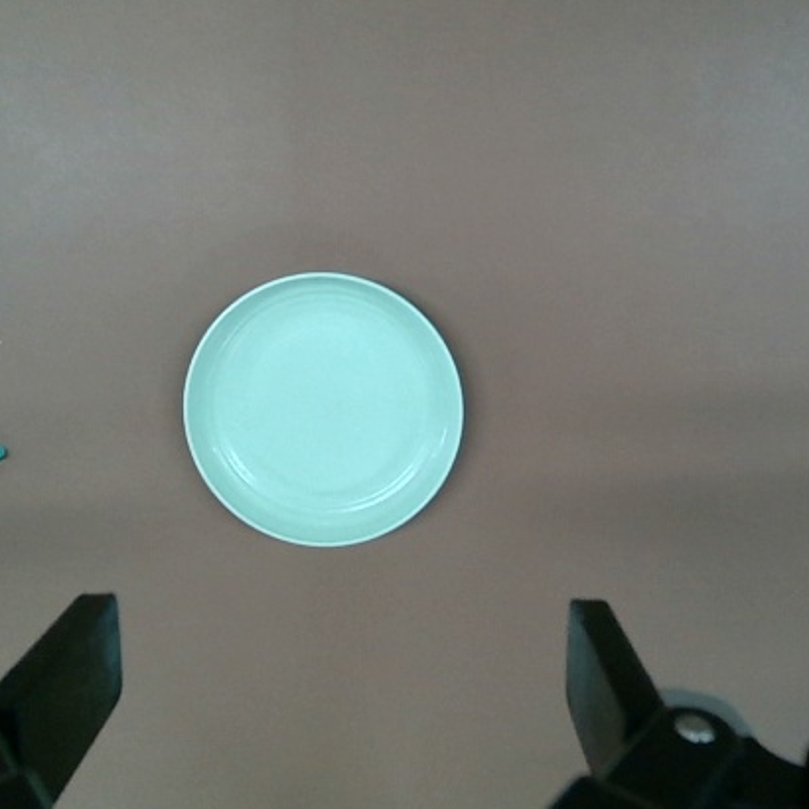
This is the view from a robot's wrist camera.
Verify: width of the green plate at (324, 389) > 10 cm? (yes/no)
Yes
